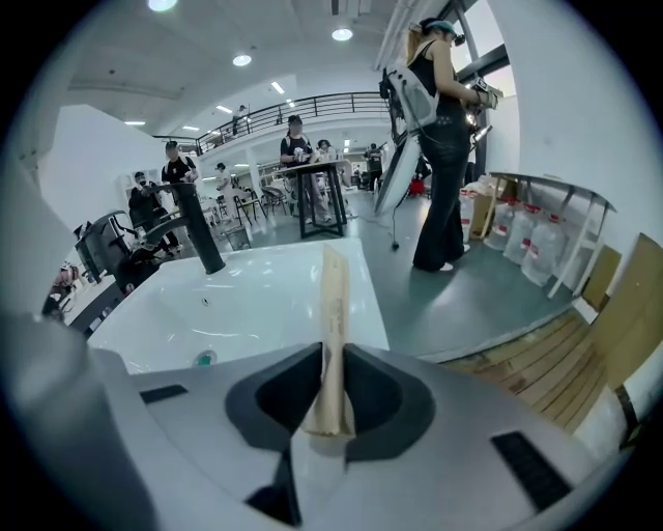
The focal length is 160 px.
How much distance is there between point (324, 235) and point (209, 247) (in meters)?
1.48

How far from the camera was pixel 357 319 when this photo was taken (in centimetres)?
15.4

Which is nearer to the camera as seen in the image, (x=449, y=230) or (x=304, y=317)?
(x=304, y=317)

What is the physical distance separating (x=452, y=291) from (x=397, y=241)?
2.522ft

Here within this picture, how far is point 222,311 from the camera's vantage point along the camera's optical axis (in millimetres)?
233

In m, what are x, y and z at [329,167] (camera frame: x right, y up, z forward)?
(-0.029, 0.932, 1.339)

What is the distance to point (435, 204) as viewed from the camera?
78.3cm

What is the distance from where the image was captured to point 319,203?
76.88 inches

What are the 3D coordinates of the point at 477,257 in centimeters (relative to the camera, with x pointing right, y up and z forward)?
(122.6, 7.0, 105.3)

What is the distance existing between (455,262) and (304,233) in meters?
1.47

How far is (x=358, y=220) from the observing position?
6.946ft

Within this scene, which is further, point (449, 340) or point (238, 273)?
point (449, 340)

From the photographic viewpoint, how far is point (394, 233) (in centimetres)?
158.5

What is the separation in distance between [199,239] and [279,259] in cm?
16.3

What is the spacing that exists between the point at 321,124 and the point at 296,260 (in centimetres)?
577.9

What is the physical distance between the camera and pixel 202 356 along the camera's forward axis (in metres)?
0.23

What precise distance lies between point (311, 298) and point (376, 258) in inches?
42.62

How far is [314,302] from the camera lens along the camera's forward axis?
19.1 cm

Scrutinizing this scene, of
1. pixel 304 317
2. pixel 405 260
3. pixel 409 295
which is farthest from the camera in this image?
pixel 405 260

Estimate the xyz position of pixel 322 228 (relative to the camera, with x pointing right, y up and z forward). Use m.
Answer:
(-0.122, 0.443, 1.824)

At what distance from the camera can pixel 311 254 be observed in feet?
0.91

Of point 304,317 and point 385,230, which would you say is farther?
point 385,230

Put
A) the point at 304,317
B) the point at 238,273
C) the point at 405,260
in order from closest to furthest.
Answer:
the point at 304,317, the point at 238,273, the point at 405,260
